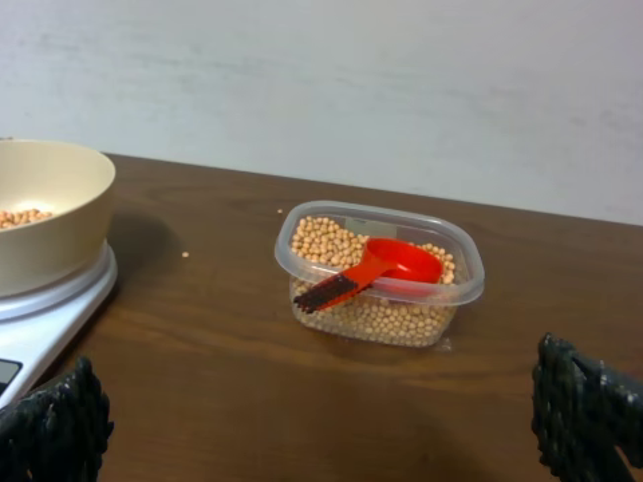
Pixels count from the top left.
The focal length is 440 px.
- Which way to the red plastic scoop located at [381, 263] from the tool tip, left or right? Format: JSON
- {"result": "right"}
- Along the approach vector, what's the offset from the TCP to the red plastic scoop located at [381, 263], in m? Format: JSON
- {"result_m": 0.213}
